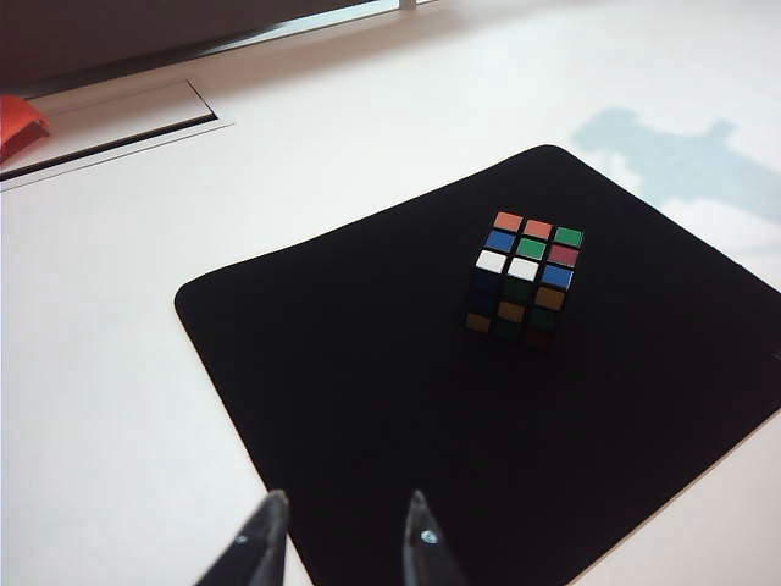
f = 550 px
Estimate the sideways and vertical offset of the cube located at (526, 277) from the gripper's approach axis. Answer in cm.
8.2 cm right / 7.1 cm down.
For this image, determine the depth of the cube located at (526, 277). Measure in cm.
Roughly 32.9 cm.
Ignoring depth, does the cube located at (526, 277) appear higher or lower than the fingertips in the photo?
Higher.
